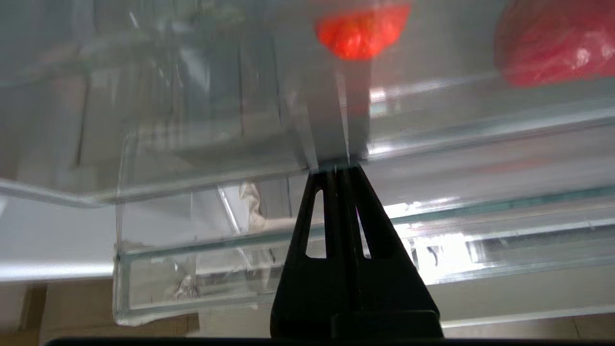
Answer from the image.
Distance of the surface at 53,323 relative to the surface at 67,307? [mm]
I'd say 82 mm.
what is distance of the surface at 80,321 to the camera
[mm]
I'd say 1160 mm.
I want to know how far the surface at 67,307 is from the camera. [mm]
Estimated at 1181 mm.
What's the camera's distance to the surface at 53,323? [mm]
Looks like 1182 mm.
